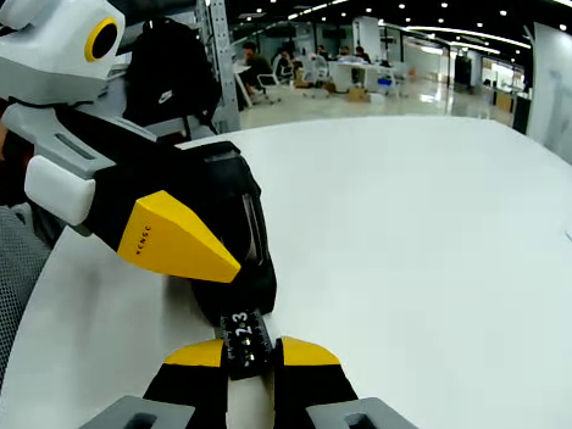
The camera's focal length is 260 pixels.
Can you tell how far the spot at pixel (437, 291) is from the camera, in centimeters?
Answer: 15.5 cm.
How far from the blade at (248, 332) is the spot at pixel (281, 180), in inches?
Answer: 8.0 in.
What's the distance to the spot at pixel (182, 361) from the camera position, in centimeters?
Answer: 7.8 cm.
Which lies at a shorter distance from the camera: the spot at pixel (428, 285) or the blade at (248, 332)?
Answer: The blade at (248, 332).
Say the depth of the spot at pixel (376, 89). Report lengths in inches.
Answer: 161.8 in.
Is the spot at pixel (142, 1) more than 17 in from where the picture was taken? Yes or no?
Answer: Yes.
